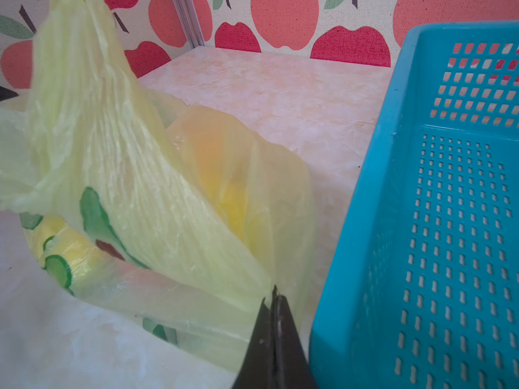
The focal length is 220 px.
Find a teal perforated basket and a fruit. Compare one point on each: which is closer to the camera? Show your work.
Teal perforated basket: pixel (453, 301), depth: about 16.6 cm
Fruit: pixel (359, 46), depth: about 46.9 cm
Compare the depths: 16.6 < 46.9
Closer to the camera: teal perforated basket
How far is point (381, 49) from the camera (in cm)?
44.8
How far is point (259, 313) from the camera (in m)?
0.080
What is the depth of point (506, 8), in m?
0.327
